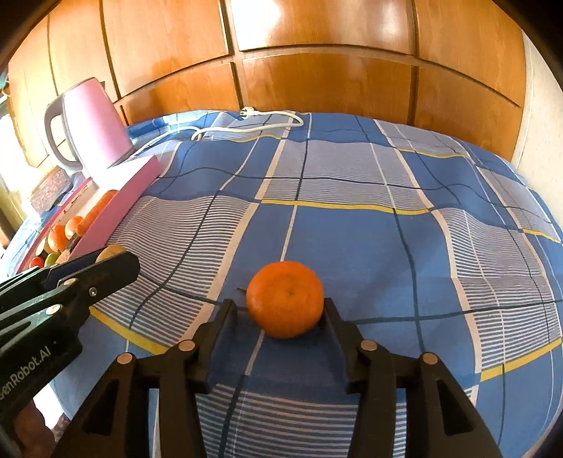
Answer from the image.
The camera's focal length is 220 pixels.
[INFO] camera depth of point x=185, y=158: 29.1 cm
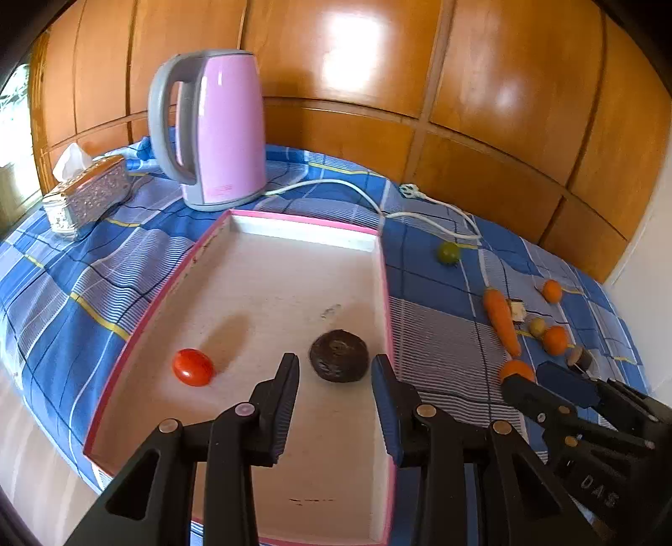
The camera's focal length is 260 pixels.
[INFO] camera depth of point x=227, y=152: 29.2 cm
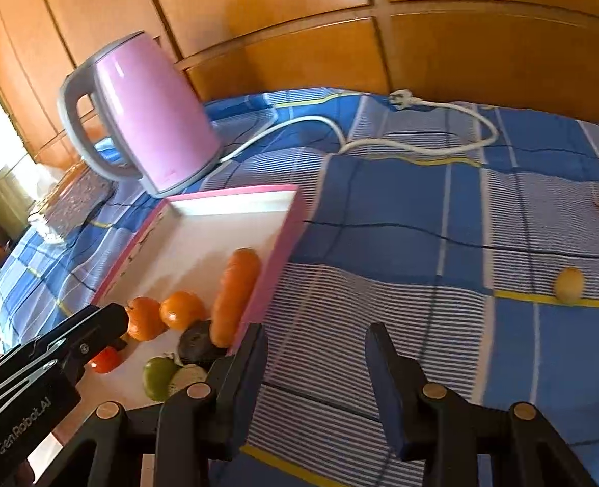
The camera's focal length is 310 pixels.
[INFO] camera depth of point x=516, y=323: 17.2 cm
